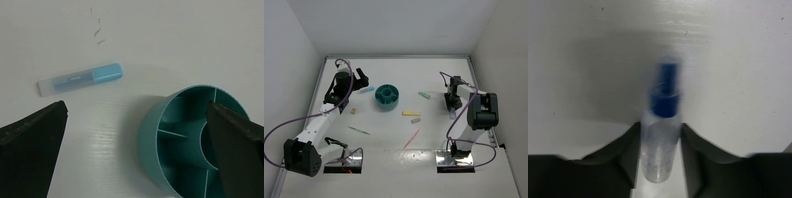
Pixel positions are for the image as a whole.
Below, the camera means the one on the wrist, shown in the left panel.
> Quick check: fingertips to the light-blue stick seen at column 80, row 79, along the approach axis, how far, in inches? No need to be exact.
6 inches along the approach axis.
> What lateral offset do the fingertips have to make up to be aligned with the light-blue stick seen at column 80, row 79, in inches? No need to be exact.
About 3 inches left.
